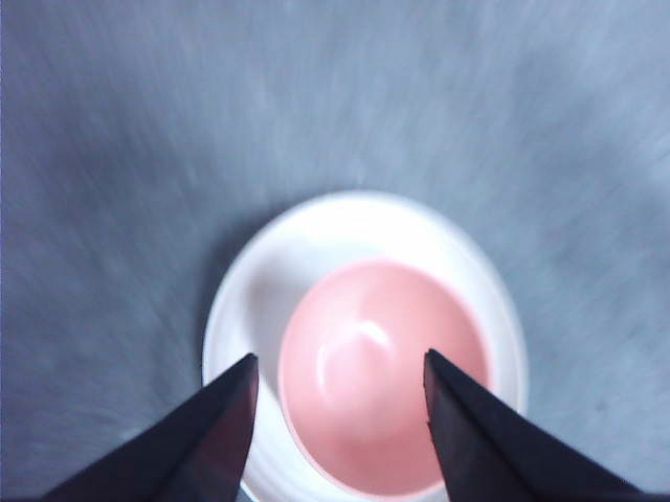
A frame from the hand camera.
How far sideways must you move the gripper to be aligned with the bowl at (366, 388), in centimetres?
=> right: 1.4
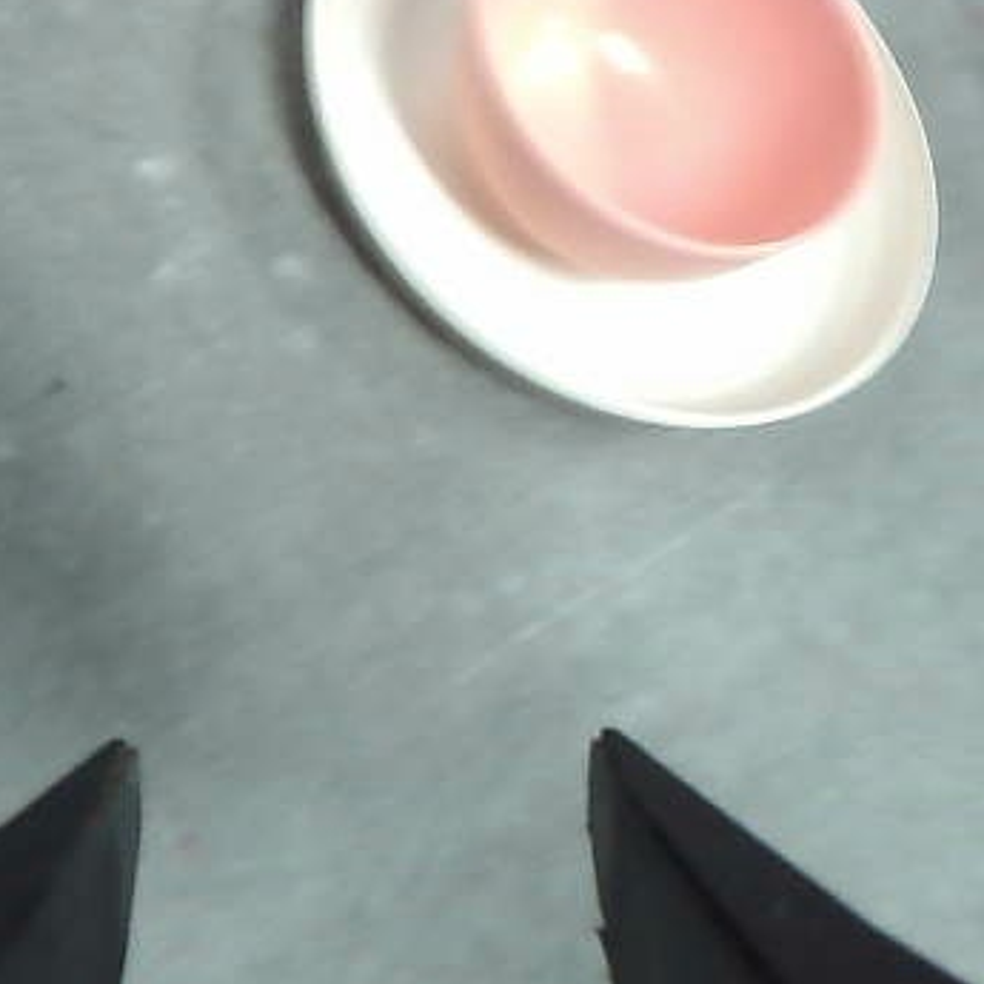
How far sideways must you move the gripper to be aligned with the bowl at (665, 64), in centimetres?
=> right: 9.2
